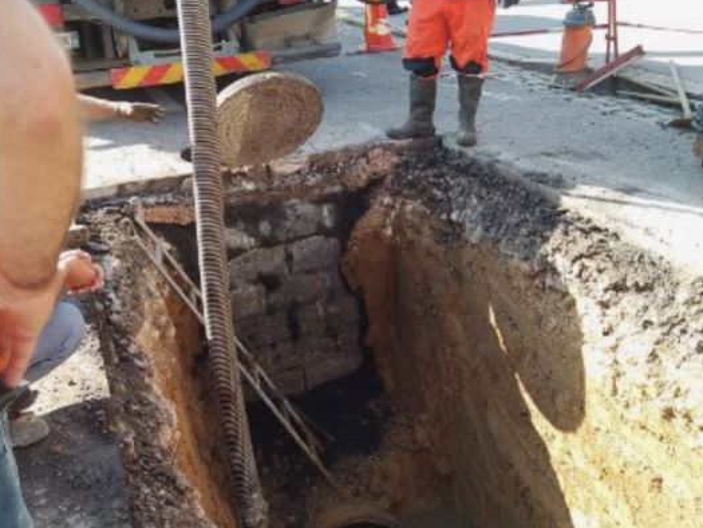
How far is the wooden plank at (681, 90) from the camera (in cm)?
625.4
